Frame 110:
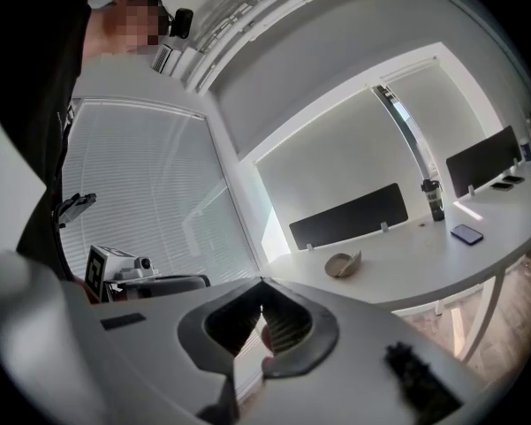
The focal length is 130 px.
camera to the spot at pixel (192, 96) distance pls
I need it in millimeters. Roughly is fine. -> The z-distance from the camera to the spot at pixel (192, 96) is 1150 mm.
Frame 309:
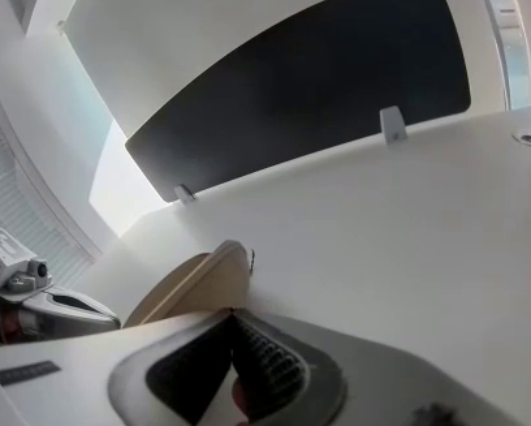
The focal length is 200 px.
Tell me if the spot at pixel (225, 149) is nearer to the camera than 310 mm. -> no
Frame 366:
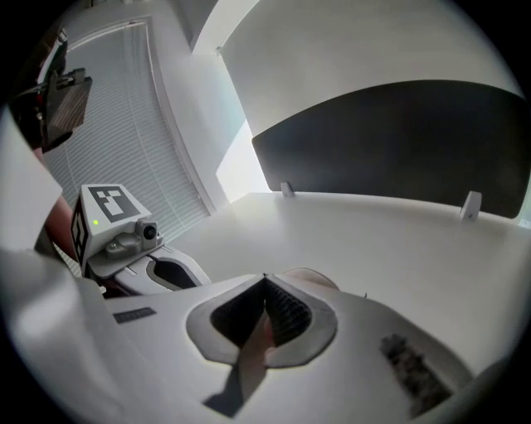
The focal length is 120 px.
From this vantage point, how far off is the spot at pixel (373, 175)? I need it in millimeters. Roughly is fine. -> From the viewpoint of this photo, the spot at pixel (373, 175) is 223 mm away.
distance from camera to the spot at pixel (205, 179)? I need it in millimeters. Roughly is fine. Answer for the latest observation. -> The spot at pixel (205, 179) is at a depth of 602 mm.
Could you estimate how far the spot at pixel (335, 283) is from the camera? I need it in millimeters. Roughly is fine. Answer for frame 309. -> The spot at pixel (335, 283) has a depth from the camera of 170 mm.
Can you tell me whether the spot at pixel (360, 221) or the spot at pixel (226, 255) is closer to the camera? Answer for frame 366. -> The spot at pixel (360, 221) and the spot at pixel (226, 255) differ in depth, and the closer of them is the spot at pixel (360, 221).
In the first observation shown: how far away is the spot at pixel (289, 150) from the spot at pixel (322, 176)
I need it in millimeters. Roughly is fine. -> Straight-line distance, the spot at pixel (322, 176) to the spot at pixel (289, 150): 378 mm.
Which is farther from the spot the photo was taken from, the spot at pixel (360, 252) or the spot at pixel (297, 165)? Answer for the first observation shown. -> Of the spot at pixel (360, 252) and the spot at pixel (297, 165), the more remote from the camera is the spot at pixel (297, 165).
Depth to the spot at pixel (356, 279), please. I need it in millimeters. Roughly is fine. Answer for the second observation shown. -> The estimated depth of the spot at pixel (356, 279) from the camera is 165 mm.
